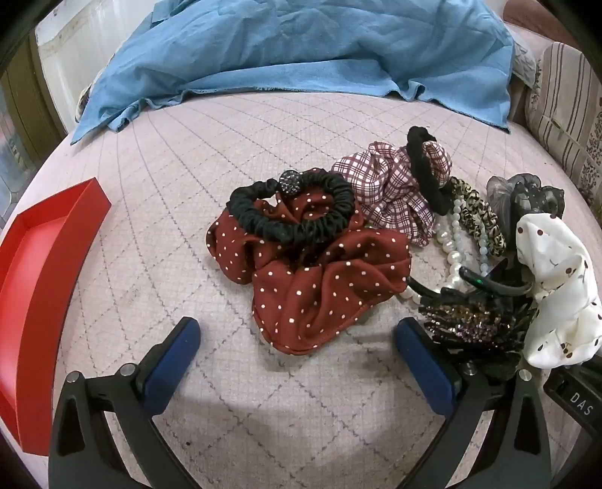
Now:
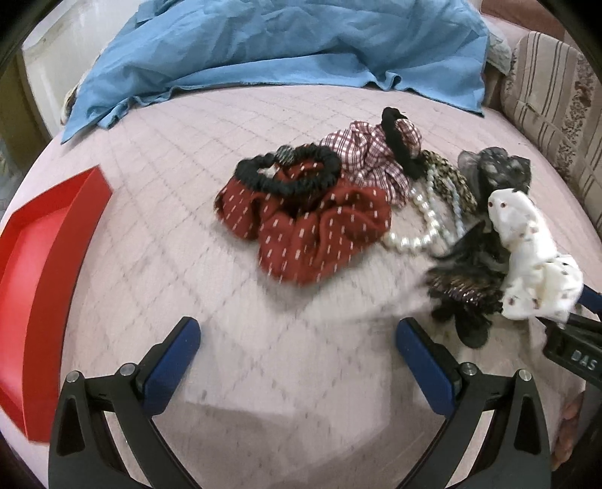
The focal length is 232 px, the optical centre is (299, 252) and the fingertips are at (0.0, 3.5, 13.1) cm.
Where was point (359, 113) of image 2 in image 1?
[379, 126]
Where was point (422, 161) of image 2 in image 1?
[449, 190]
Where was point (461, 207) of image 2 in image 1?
[488, 248]
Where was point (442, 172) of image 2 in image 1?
[471, 207]
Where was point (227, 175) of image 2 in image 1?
[226, 199]
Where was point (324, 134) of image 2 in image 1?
[339, 155]
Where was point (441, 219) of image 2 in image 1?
[465, 260]
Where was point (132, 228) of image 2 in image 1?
[126, 250]
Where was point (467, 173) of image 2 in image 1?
[497, 203]
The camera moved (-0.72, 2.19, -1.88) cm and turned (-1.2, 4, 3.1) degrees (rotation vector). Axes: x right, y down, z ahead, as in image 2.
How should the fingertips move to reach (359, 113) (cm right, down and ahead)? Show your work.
In image 1: (379, 126)
Lens distortion: too large to triangulate
Estimated depth ≈ 24.2 cm
Right of the camera ≈ 7.4 cm
Down from the camera ≈ -17.1 cm
Offset = (right, down, depth) − fingertips = (7.4, -17.1, 24.2) − (0.0, 3.5, 13.1) = (7.4, -20.6, 11.1) cm
Between the fingers? no
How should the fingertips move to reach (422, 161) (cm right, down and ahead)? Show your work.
In image 1: (449, 190)
Lens distortion: too large to triangulate
Estimated depth ≈ 14.8 cm
Right of the camera ≈ 9.3 cm
Down from the camera ≈ -6.8 cm
Offset = (right, down, depth) − fingertips = (9.3, -6.8, 14.8) − (0.0, 3.5, 13.1) = (9.3, -10.3, 1.7) cm
Between the fingers? no
